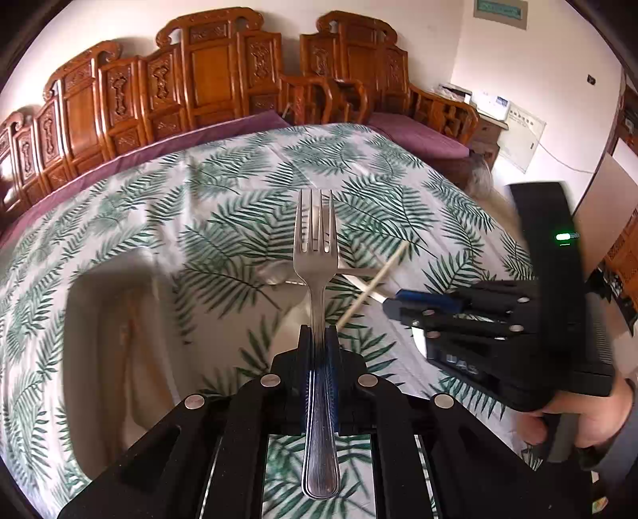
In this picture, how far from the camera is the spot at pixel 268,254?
27.4 centimeters
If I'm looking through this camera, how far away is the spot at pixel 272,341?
20.8 centimeters
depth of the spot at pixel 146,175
39.5 centimeters
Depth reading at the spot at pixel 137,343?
18.5 centimeters
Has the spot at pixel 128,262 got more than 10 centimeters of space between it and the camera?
Yes
